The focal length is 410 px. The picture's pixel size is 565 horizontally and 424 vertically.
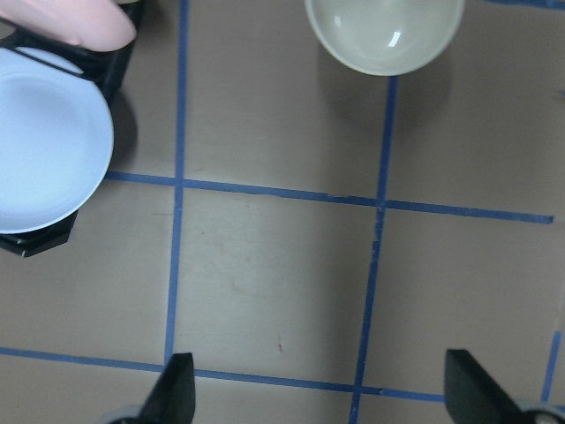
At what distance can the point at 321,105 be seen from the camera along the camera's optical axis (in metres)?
0.473

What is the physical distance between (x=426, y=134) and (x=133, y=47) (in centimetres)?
34.7

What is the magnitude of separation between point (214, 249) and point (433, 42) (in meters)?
0.336

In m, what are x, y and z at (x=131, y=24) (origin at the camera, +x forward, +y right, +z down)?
(0.403, -0.154, -0.182)

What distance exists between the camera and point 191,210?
0.499 meters

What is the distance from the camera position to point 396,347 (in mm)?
534

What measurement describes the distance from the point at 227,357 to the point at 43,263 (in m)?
0.259

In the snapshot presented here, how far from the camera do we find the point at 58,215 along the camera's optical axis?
0.452m

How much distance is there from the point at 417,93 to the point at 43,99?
1.389ft

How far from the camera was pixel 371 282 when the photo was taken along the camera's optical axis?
1.694 feet

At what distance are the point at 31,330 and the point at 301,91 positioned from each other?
458 millimetres

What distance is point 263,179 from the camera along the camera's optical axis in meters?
0.491

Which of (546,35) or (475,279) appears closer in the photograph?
(546,35)

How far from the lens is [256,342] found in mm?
534

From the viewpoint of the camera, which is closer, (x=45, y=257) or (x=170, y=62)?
(x=170, y=62)

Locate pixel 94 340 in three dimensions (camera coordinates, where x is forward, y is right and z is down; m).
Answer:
(0.535, -0.254, 0.169)

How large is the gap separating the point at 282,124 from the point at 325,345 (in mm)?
285

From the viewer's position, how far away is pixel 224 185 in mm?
493

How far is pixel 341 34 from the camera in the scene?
0.449 m

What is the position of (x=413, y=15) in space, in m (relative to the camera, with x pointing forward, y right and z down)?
(0.441, 0.133, -0.209)

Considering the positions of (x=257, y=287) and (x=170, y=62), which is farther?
(x=257, y=287)
